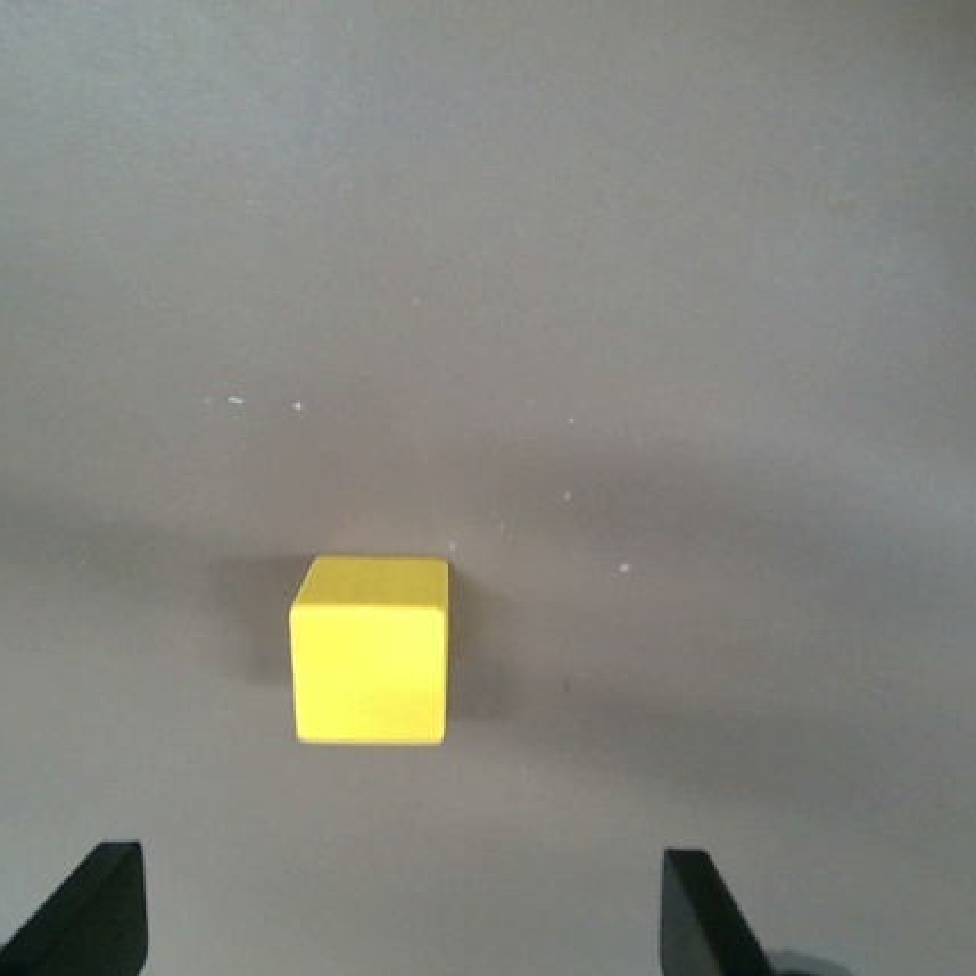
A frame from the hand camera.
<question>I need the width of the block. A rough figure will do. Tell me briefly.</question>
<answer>Best guess: 5 centimeters.</answer>
